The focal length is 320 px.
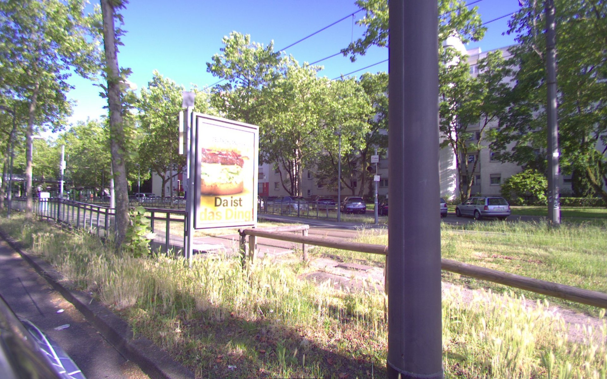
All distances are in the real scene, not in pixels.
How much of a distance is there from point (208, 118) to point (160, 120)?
2627 cm

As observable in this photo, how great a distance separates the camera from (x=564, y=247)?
20.1 ft

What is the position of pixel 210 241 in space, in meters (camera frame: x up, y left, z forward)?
(-1.57, 2.69, 9.64)

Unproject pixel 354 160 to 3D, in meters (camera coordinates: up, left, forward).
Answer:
(4.28, -8.72, 49.04)

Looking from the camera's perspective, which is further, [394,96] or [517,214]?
[517,214]

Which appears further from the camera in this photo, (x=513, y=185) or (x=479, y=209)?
(x=513, y=185)

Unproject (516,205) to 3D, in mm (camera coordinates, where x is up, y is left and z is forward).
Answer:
(-1668, -22340, 32448)

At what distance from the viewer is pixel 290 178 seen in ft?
146

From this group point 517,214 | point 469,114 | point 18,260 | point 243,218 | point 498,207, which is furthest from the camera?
point 469,114

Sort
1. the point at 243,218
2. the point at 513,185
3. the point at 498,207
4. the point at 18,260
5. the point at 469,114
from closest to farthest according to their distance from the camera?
the point at 243,218 < the point at 18,260 < the point at 498,207 < the point at 469,114 < the point at 513,185

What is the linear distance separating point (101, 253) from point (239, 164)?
13.3ft

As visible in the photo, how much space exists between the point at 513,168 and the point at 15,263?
43353 millimetres

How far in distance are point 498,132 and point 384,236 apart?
89.2ft

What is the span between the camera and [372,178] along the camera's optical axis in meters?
42.6

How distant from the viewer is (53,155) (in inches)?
2141

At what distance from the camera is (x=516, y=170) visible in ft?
120

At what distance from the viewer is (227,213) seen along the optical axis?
5761mm

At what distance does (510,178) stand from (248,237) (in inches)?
1345

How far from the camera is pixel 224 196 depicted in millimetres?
5724

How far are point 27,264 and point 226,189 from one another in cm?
465

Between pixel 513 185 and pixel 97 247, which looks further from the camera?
pixel 513 185

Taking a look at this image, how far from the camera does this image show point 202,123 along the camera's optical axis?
5462mm

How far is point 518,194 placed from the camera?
3265cm
